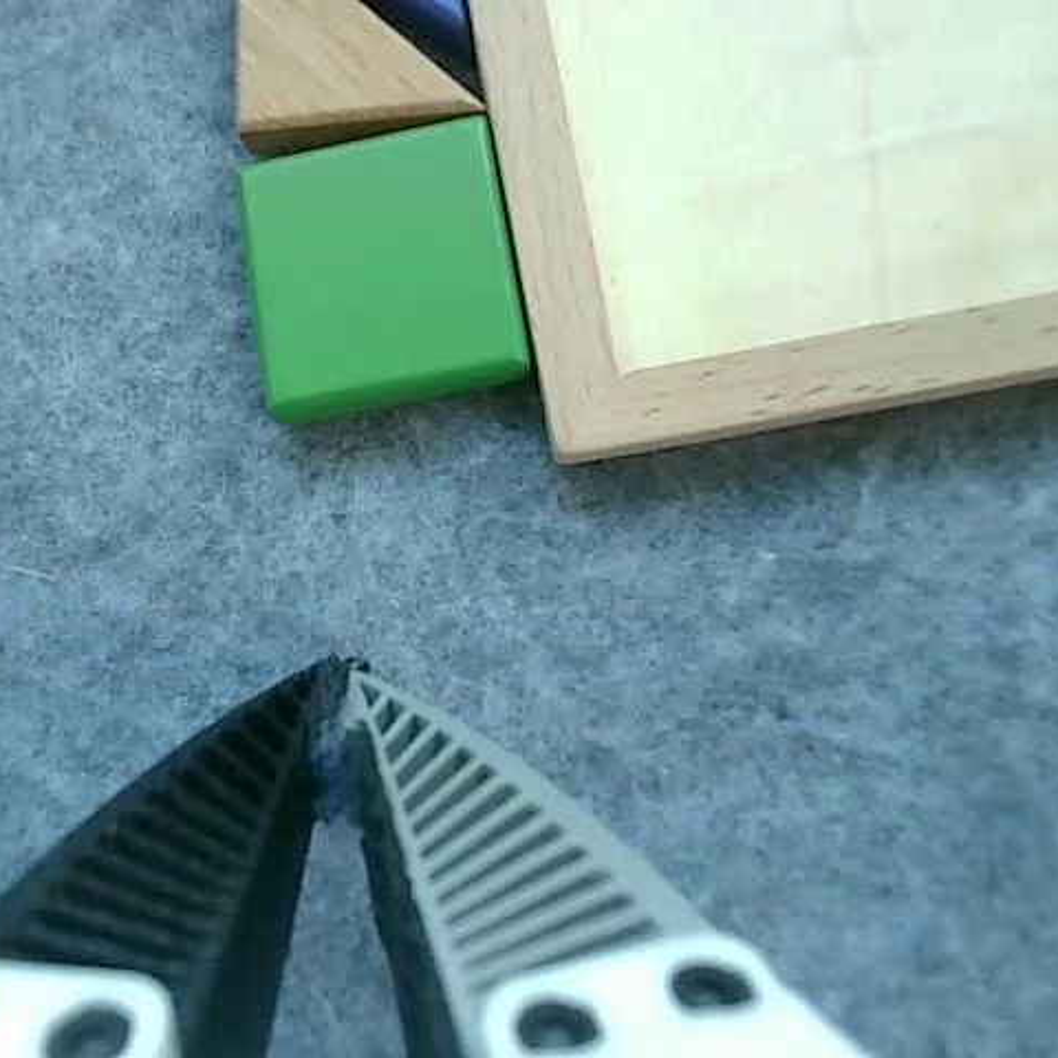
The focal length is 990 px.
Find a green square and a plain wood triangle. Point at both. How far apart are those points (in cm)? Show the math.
Green square: pixel (386, 298), depth: about 12.8 cm
Plain wood triangle: pixel (327, 76), depth: about 13.2 cm
Difference across the image: about 3.1 cm
Depth difference = 13.2 - 12.8 = 0.4 cm
Straight-line distance = sqrt(difference across the image^2 + depth difference^2) = sqrt(3.1^2 + 0.4^2) = 3.1 cm
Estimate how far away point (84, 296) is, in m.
0.144
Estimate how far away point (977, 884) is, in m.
0.120
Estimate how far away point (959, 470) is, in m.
0.126
